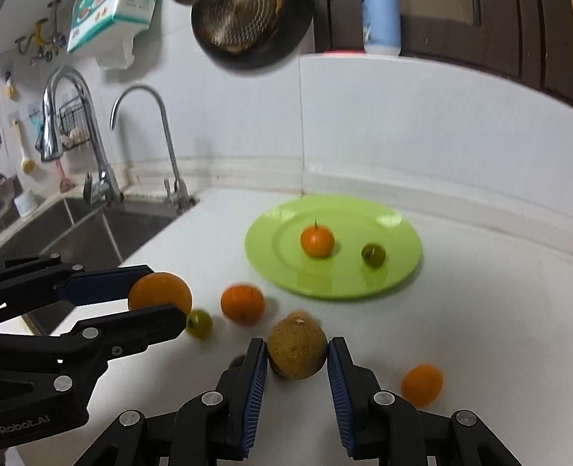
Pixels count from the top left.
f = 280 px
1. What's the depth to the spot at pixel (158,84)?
20.1 in.
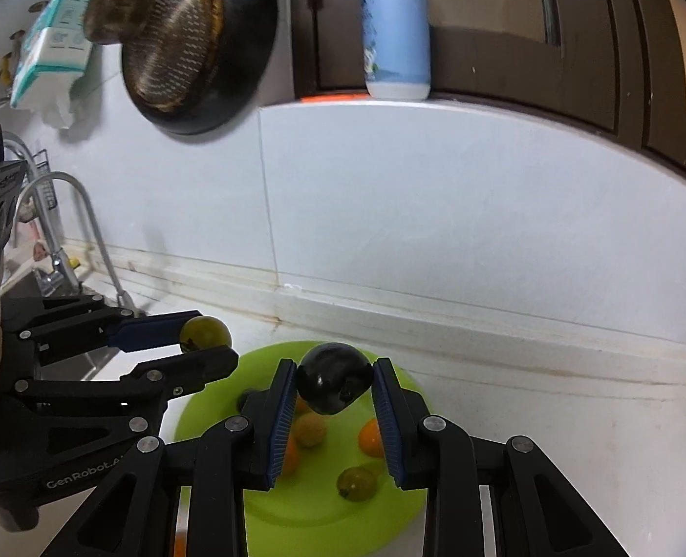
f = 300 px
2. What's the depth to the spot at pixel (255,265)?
13.9 in.
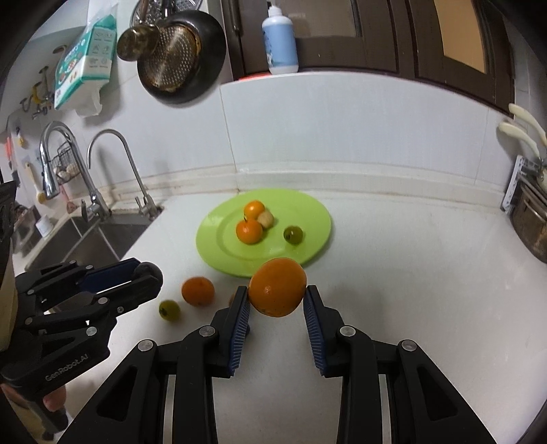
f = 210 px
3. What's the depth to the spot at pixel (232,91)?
13.4 in.
